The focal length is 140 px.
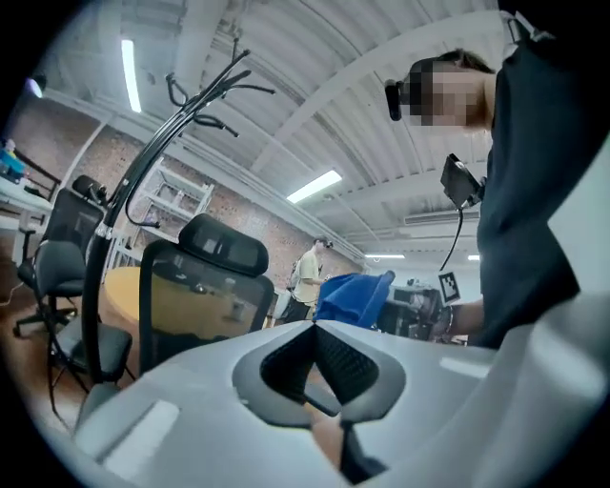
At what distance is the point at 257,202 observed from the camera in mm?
2980

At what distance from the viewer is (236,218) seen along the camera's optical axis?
8.909ft

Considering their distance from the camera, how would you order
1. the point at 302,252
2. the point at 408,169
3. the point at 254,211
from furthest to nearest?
the point at 302,252, the point at 254,211, the point at 408,169

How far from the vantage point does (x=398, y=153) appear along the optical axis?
66.23 inches

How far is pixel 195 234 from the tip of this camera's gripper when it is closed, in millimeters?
523

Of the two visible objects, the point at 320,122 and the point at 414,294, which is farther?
the point at 320,122

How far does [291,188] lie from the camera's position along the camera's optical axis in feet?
10.053

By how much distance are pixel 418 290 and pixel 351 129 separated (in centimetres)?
219.4

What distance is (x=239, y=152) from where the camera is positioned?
2322 mm

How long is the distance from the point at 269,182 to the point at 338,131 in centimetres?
191.5

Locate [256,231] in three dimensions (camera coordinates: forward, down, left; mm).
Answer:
(3012, -374, 1184)

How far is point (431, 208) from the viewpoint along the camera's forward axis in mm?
2328

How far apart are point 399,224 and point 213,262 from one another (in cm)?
376.6

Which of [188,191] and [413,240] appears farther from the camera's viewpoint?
[413,240]

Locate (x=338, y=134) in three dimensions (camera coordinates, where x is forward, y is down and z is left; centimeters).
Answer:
(169.8, -160.7, -39.4)

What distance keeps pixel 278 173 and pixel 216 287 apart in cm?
279.7

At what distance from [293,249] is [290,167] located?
195.6cm

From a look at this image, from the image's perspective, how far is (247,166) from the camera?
2.683m

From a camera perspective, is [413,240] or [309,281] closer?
[309,281]

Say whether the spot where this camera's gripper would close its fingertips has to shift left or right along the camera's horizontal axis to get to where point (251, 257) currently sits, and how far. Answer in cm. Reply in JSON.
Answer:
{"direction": "left", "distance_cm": 26.3}

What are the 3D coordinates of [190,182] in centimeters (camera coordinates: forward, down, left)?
(163.9, -97.3, 178.4)

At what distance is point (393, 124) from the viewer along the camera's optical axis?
1314mm

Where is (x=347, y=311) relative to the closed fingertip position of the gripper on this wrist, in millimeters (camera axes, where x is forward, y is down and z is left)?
(99, 45, -49)

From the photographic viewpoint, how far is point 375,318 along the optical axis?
0.206m

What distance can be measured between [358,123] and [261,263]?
206.9 centimetres

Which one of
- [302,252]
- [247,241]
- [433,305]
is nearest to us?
[433,305]

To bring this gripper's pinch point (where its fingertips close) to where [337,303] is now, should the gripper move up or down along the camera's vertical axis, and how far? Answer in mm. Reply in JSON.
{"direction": "down", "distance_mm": 34}
